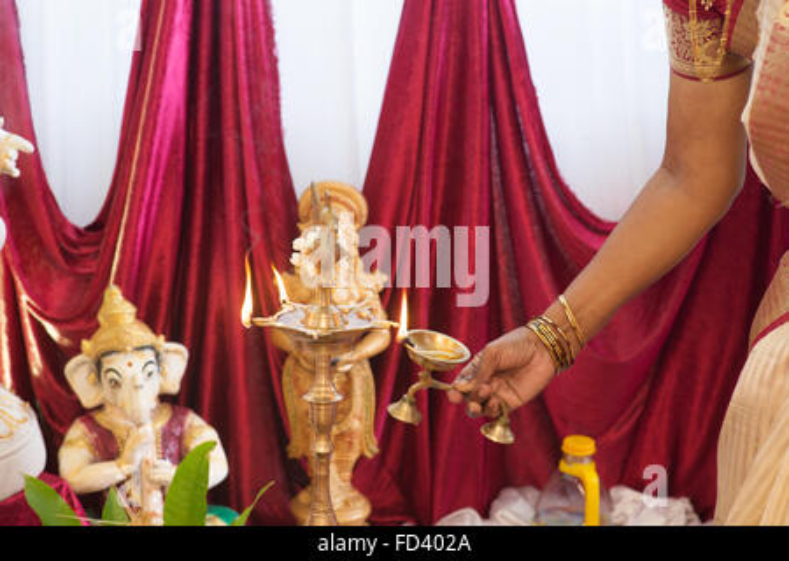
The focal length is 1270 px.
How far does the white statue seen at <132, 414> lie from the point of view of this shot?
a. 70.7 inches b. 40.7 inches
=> a
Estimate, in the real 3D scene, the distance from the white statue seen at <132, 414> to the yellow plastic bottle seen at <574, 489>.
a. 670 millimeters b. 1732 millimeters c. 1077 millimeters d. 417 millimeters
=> a
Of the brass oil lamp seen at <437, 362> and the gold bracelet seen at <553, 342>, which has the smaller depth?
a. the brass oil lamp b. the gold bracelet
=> a
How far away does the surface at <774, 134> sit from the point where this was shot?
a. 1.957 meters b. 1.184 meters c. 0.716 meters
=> b
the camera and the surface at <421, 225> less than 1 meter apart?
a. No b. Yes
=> a
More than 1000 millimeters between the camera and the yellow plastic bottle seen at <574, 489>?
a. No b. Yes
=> b
